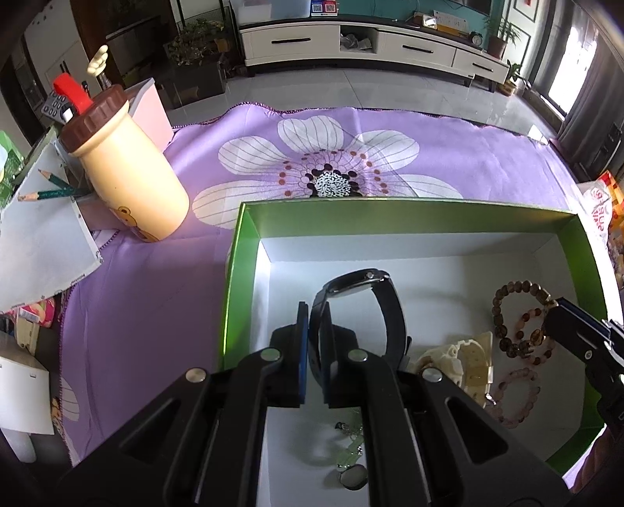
Depth-wise, of the green box seen at 389,212 and the spot at 172,87, the nearer is the green box seen at 389,212.
Taking depth into account, the spot at 364,401 and the cream bottle seen at 132,175 are 7.7 inches apart.
Measured from the camera, the farther of the spot at 168,246 and the cream bottle seen at 132,175 is the spot at 168,246.
Measured point to point, the green box seen at 389,212 and the spot at 291,52 are 62.3 inches apart.
Measured in 3D, the distance from the spot at 168,246 to the spot at 368,237 is 6.8 inches.
